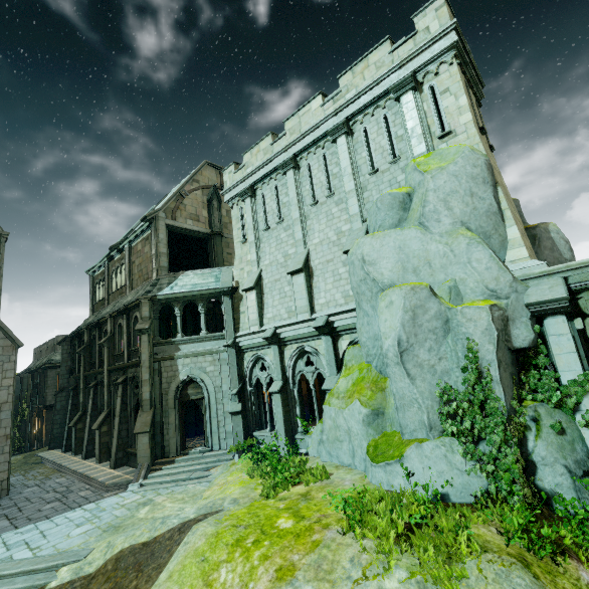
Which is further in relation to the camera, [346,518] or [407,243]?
[407,243]

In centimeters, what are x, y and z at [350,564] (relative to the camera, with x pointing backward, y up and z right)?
(-615, -504, 105)

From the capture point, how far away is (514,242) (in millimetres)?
9654

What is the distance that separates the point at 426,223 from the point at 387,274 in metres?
2.01

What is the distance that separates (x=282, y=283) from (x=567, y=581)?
510 inches

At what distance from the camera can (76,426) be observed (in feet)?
75.4

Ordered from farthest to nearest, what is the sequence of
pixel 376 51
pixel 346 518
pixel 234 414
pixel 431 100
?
pixel 234 414 > pixel 376 51 > pixel 431 100 > pixel 346 518

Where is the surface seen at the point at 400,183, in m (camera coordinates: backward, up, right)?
(-12.48, 4.36, 4.14)

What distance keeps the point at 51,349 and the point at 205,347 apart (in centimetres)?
3426

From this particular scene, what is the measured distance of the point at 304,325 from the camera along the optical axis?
1452 centimetres

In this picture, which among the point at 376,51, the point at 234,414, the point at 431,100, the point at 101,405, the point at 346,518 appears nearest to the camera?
the point at 346,518

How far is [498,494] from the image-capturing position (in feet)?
24.6

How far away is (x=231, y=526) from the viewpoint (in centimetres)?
829

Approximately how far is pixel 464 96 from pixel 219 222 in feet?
57.4

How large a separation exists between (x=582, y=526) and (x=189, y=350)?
649 inches

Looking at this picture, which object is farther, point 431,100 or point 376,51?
point 376,51

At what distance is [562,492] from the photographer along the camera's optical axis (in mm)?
7414

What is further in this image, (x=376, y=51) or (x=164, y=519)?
(x=376, y=51)

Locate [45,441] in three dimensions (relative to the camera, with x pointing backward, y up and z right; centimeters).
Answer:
(-3519, -1594, -2704)

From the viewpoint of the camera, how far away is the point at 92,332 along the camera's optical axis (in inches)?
961

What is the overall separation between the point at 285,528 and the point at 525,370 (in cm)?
727

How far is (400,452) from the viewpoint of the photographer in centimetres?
874

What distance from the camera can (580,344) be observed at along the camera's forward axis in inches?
323
